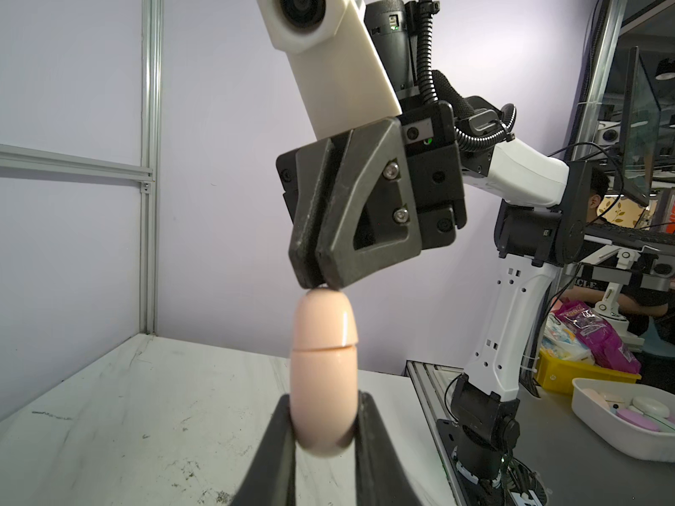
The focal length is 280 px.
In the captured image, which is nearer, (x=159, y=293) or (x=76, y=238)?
(x=76, y=238)

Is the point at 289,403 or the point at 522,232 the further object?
the point at 522,232

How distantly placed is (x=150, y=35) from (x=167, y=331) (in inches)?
27.74

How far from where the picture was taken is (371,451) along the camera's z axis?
71 mm

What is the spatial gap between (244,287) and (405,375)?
49.5 cm

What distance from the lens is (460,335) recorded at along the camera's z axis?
78.4 centimetres

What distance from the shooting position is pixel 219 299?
30.52 inches

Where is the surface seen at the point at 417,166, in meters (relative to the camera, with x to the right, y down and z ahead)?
(0.044, -0.045, 0.159)

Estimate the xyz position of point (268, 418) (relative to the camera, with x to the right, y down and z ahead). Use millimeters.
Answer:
(-129, 285, 522)

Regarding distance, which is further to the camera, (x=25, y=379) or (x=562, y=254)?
(x=25, y=379)

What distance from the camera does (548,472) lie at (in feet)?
1.657

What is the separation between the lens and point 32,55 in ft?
1.394

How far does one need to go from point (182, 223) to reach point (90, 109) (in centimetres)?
28.8

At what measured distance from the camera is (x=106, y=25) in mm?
547

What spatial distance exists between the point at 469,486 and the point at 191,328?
2.354ft

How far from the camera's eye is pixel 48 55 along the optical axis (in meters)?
0.447

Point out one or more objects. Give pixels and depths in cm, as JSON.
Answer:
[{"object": "pale pink charging case", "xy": [324, 350], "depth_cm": 8.4}]

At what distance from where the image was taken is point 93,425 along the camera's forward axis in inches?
17.69
